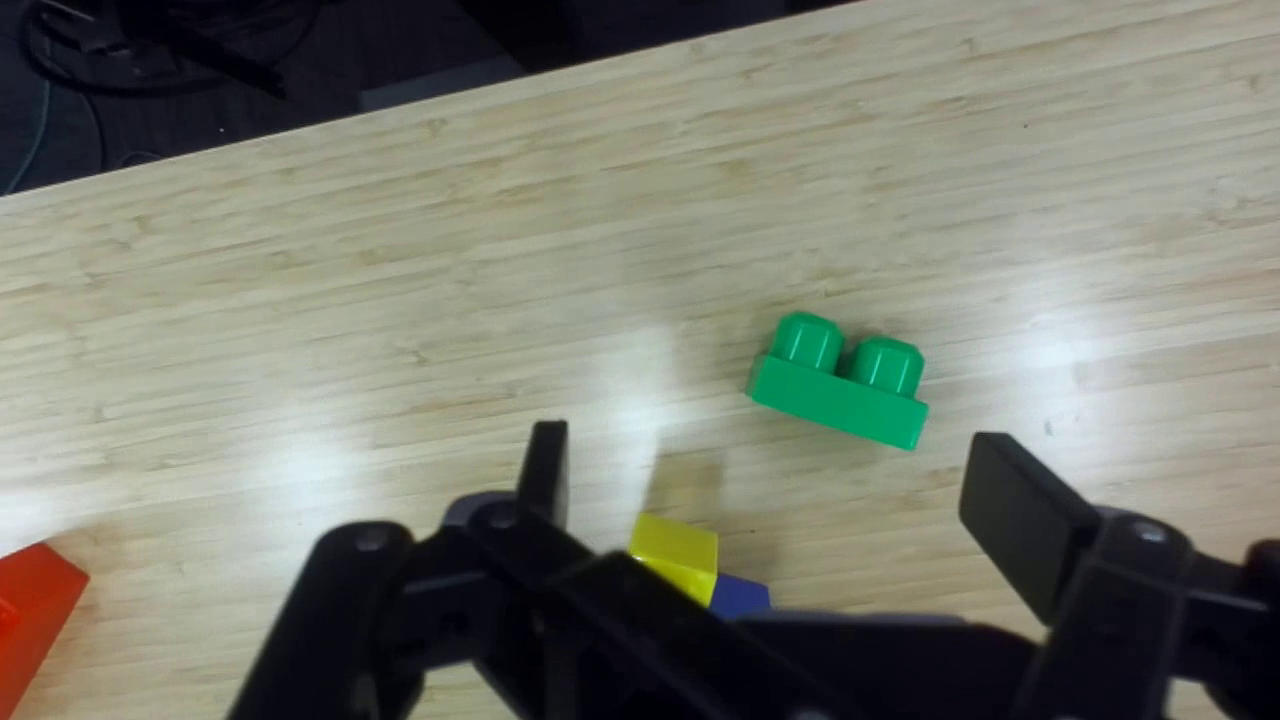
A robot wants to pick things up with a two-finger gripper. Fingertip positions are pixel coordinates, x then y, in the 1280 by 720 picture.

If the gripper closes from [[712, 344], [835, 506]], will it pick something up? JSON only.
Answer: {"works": false, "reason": "slips"}

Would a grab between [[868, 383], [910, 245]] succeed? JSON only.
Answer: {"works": false, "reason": "finger_hits_object"}

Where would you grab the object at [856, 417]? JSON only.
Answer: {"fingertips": [[813, 436], [860, 304]]}

